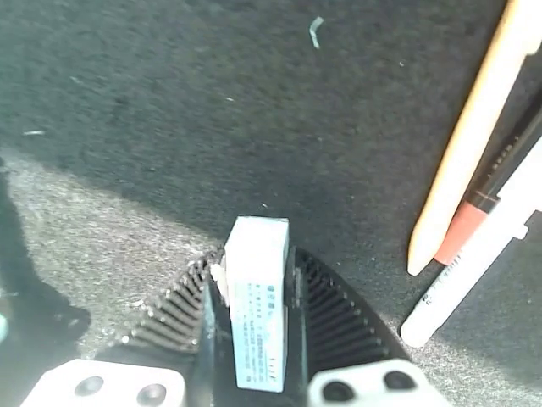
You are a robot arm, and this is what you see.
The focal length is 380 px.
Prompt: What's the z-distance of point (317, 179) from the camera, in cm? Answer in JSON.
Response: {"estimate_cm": 14.5}

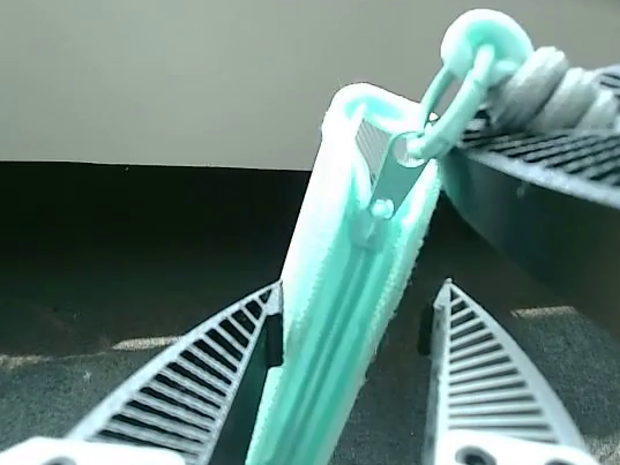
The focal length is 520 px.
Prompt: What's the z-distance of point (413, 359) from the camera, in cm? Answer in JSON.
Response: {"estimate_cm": 38.9}

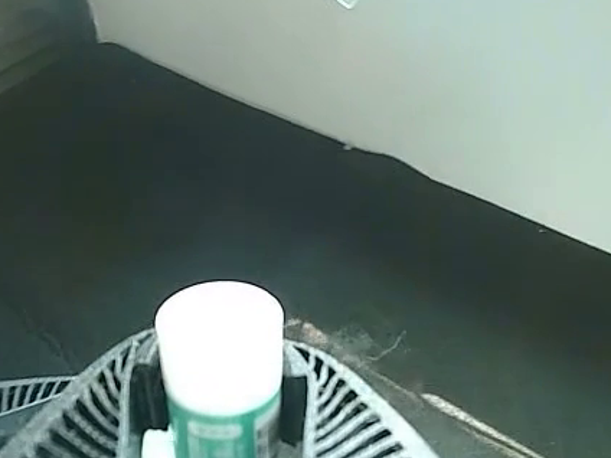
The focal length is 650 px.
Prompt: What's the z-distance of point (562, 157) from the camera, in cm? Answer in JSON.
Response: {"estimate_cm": 47.2}

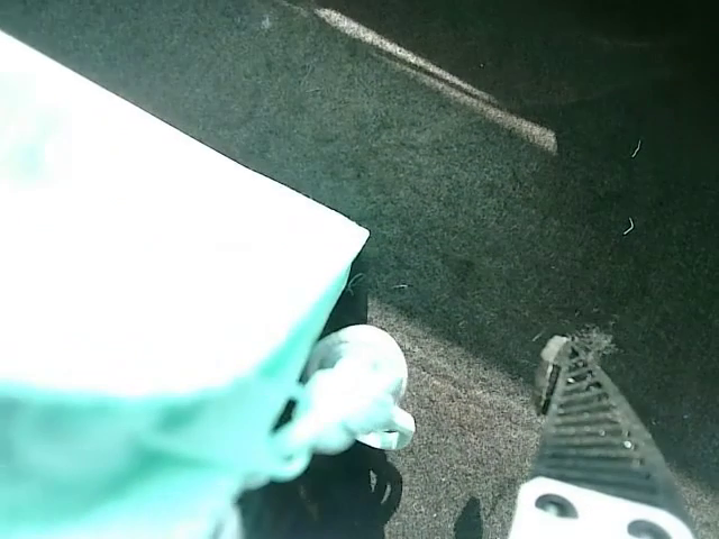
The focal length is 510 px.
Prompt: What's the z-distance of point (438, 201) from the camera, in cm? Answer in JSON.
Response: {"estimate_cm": 23.5}

